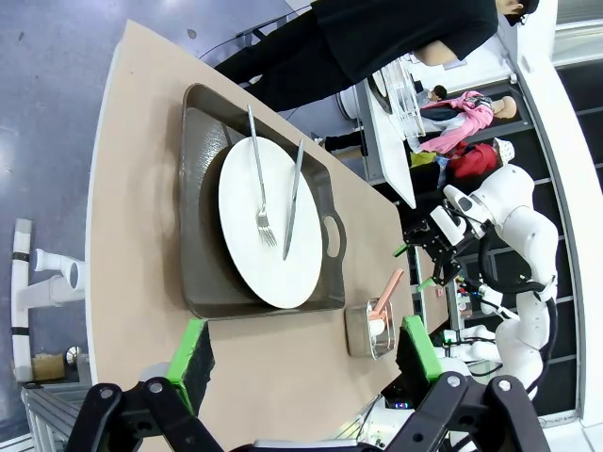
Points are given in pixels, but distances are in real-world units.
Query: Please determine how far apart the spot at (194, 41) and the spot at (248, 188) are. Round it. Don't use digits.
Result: one hundred fifty-three centimetres
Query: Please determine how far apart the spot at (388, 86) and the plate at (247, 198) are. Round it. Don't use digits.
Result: one hundred fifty-five centimetres
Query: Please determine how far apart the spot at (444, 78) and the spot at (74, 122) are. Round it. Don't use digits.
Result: three hundred eighty-three centimetres
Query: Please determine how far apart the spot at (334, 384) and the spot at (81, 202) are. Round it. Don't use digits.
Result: ninety-one centimetres
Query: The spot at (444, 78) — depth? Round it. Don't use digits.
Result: three hundred fifty-one centimetres
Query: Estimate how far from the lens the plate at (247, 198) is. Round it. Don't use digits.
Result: forty-six centimetres
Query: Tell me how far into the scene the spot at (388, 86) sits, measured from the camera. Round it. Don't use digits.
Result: one hundred seventy-one centimetres
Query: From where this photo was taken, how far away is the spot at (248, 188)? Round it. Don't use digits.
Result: forty-seven centimetres
